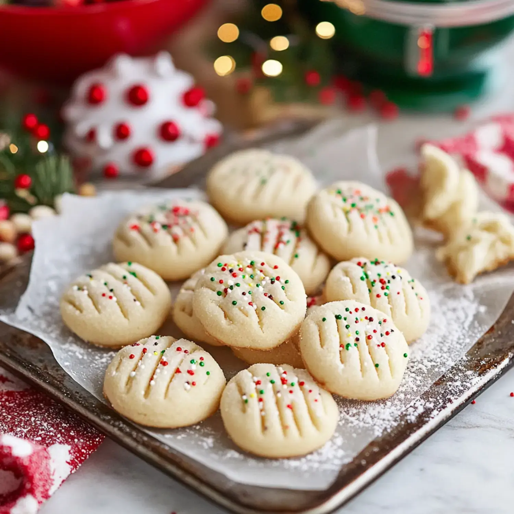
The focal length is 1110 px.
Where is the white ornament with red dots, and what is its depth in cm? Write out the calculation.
Pixel: (138, 117)
Opposite edges: (62, 115), (220, 124)
Size in the image = √((220 − 62)² + (124 − 115)²) = 158 px
Real size ≈ 9.1 cm
Depth = focal length × real size ÷ size in the image = 1110 × 9.1 ÷ 158 = 63.9 cm
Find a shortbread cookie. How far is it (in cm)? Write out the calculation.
Pixel: (164, 383)
Opposite edges: (104, 380), (224, 386)
Size in the image = √((224 − 104)² + (386 − 380)²) = 120 px
Real size ≈ 5.1 cm
Depth = focal length × real size ÷ size in the image = 1110 × 5.1 ÷ 120 = 47.2 cm
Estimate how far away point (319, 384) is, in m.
0.47
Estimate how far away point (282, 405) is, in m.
0.46
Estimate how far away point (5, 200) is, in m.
0.60
